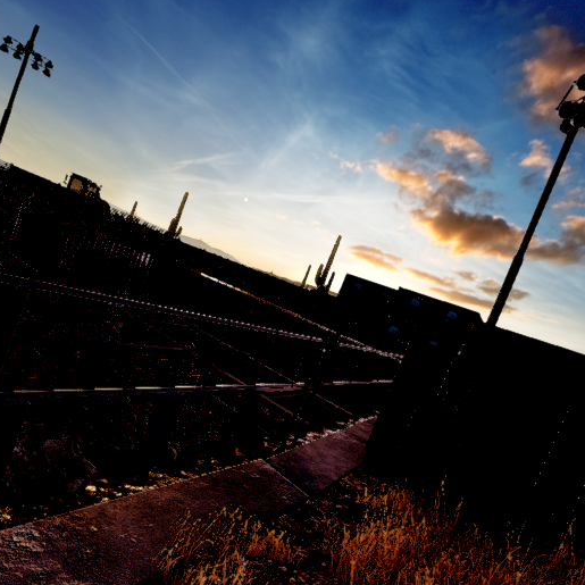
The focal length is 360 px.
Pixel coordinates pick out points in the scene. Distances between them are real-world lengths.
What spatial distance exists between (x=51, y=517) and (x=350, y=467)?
3.04 m

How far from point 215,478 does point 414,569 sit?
66.6 inches

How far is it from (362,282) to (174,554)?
32.3 metres

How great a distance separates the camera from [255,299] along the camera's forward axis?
30.0 m

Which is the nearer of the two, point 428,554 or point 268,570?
point 268,570

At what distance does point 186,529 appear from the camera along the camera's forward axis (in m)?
2.20

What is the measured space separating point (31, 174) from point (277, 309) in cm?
2139

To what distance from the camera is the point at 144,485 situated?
99.4 inches

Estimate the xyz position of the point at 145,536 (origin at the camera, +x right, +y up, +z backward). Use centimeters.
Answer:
(-85, -143, -203)

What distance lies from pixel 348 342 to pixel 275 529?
75.2 feet

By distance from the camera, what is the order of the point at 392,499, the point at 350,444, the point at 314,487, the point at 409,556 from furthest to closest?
the point at 350,444, the point at 392,499, the point at 314,487, the point at 409,556

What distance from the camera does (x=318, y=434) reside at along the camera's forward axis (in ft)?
16.3

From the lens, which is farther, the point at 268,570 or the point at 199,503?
the point at 199,503

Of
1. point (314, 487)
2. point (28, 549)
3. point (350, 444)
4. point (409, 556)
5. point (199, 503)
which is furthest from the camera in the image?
point (350, 444)

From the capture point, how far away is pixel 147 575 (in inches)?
70.5

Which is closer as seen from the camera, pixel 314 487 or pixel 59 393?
pixel 59 393

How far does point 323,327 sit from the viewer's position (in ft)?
90.7

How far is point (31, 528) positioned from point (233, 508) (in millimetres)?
1249

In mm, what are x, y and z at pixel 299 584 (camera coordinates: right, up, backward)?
(43, -1825, -2144)

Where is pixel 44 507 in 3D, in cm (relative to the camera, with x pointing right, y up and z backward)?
(-144, -126, -205)

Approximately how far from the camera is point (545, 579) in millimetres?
2865

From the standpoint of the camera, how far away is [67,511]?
81.1 inches

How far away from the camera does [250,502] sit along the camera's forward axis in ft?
8.92
